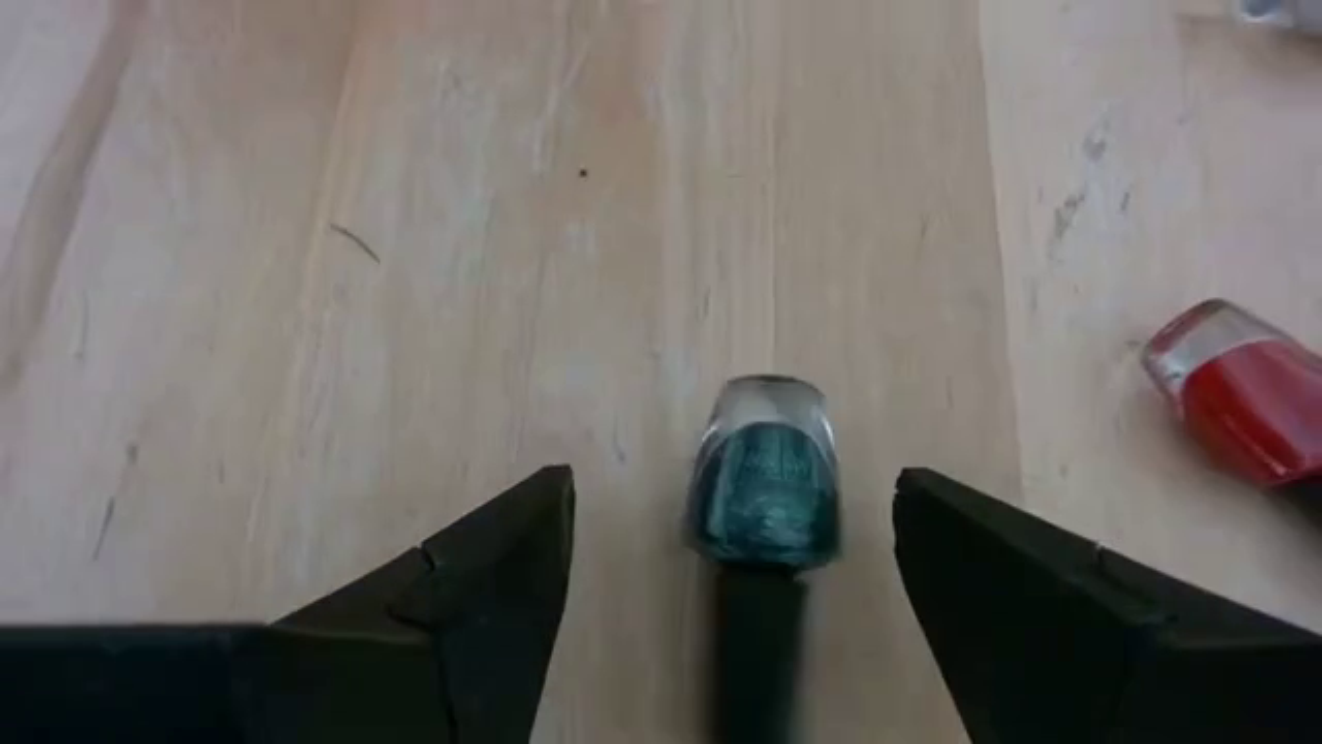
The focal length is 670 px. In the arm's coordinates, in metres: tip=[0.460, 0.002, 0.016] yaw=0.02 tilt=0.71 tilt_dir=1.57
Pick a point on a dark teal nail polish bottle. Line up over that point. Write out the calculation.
Dark teal nail polish bottle: pixel (765, 492)
Going straight down, the gripper lands at: (729, 486)
Gap right in the picture ≈ 0.005 m
Gap up in the picture ≈ -0.002 m
Picture right, in the arm's axes = (cos(yaw), sin(yaw)) = (cos(0.02), sin(0.02)) = (1.000, 0.020)
Picture up, in the arm's axes = (-sin(yaw), cos(yaw)) = (-0.020, 1.000)
Move = gap right × picture right + gap up × picture up = 0.005 × (1.000, 0.020) + (-0.002) × (-0.020, 1.000) = (0.005, -0.002) m
Goal = tip + move = (0.460, 0.002) + (0.005, -0.002) = (0.465, 0.000) m
Length of the move = √(0.005² + (-0.002)²) = 0.005 m
Lined up before the move (within 0.02 m)? 0.005 < 0.02, so yes
